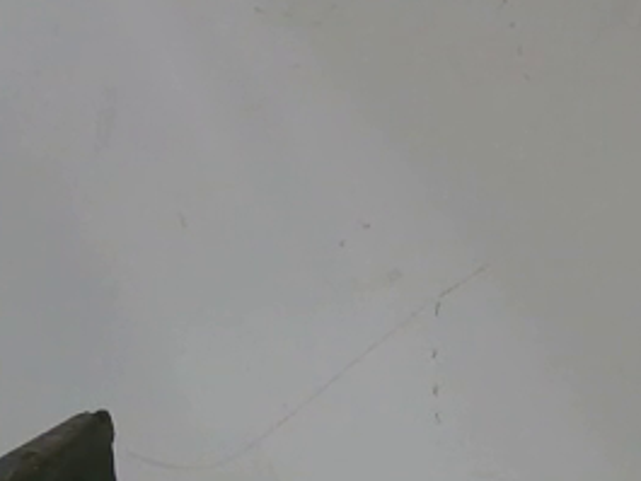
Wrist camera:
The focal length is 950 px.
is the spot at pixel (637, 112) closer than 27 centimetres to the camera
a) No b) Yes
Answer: a) No
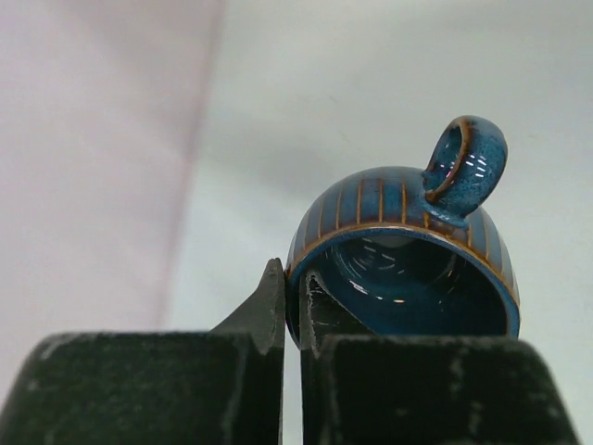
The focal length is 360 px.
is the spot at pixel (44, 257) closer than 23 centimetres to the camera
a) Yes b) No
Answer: b) No
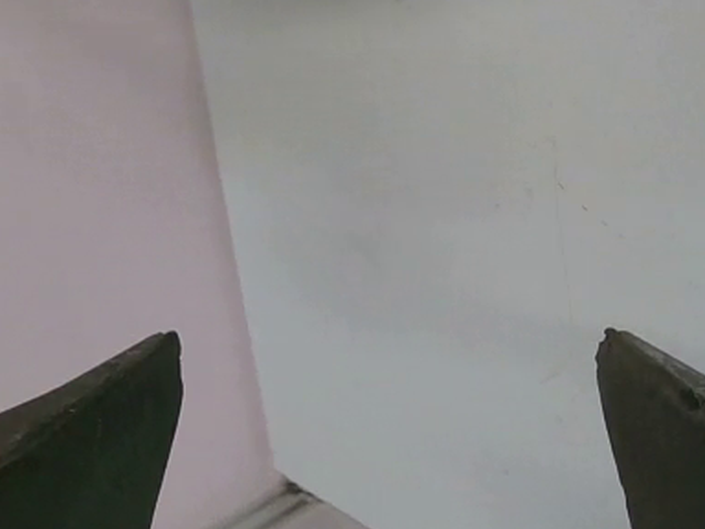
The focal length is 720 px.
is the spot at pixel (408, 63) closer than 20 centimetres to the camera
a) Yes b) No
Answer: b) No
